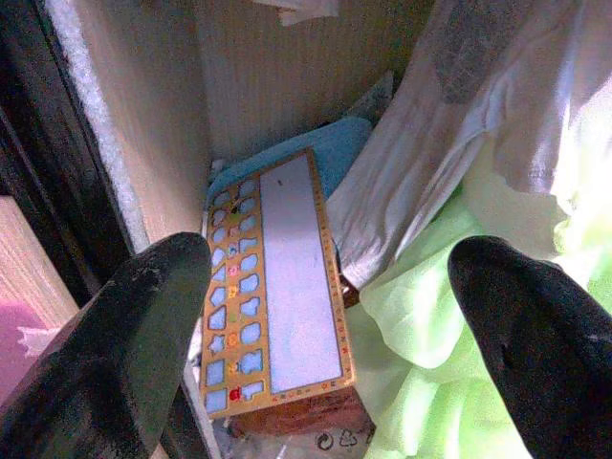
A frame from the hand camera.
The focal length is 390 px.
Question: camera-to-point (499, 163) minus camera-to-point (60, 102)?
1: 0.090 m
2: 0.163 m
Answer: 2

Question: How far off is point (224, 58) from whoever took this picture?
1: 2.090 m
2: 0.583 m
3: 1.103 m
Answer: 2

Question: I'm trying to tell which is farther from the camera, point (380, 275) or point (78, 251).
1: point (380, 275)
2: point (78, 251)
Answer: 1

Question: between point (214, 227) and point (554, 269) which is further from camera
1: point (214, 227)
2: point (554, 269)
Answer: 1

